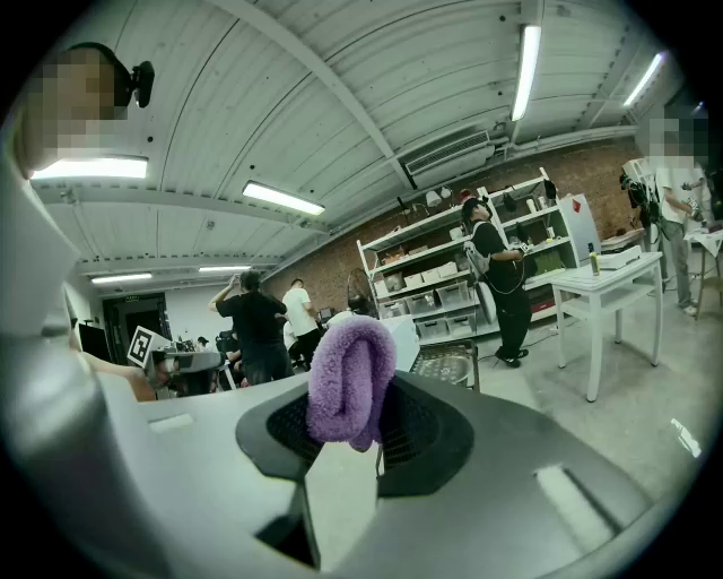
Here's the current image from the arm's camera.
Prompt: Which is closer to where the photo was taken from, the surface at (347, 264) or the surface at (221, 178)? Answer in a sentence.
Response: The nearer one is the surface at (221, 178).

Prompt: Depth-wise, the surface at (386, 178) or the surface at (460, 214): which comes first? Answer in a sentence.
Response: The surface at (460, 214) is nearer.

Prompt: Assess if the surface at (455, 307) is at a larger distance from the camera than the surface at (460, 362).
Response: Yep

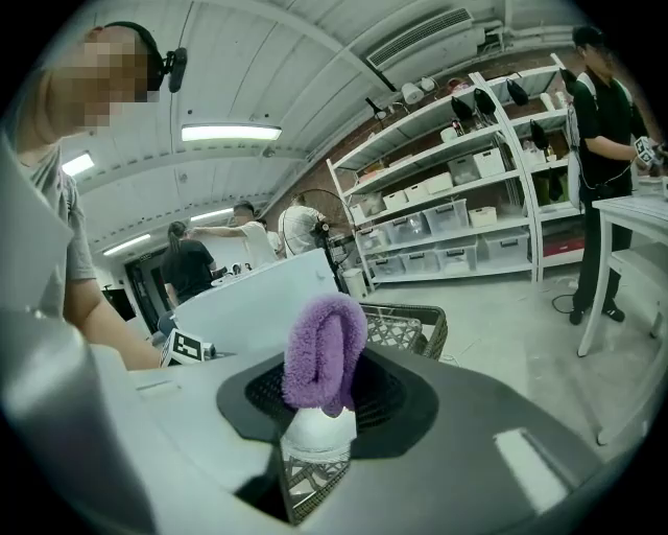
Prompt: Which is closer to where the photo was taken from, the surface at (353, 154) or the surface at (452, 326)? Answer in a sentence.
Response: The nearer one is the surface at (452, 326).

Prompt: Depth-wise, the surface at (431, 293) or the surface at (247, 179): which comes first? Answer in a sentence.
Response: The surface at (431, 293) is nearer.

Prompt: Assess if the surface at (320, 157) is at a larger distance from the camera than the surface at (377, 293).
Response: Yep

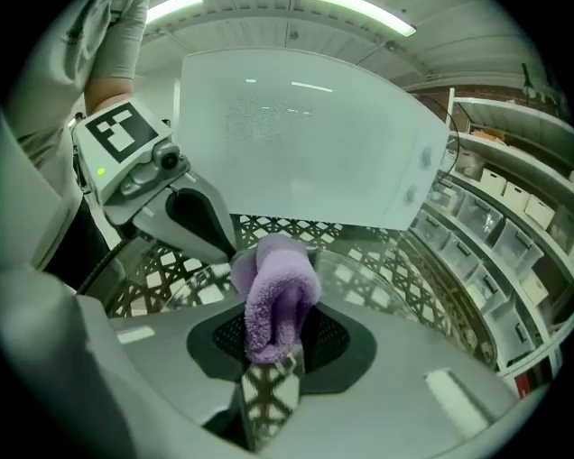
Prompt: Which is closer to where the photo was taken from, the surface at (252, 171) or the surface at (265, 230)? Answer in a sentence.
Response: The nearer one is the surface at (252, 171).

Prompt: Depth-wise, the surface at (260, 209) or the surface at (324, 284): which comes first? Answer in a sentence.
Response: The surface at (324, 284) is nearer.

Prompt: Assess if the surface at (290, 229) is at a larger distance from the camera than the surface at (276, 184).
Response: Yep

